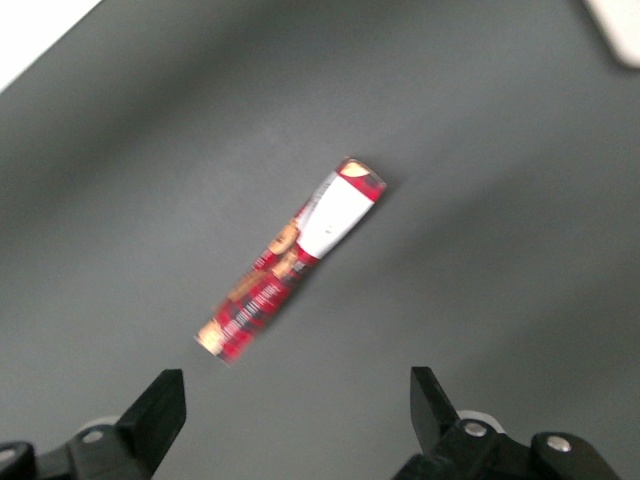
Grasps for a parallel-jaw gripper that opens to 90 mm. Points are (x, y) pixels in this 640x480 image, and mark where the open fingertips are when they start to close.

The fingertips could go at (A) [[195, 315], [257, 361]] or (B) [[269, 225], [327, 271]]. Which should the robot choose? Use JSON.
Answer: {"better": "B", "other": "off_balance"}

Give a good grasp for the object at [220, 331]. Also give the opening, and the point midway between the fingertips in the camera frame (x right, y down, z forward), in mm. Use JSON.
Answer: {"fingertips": [[265, 239], [310, 277]], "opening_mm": 64, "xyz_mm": [-38, 14, 425]}

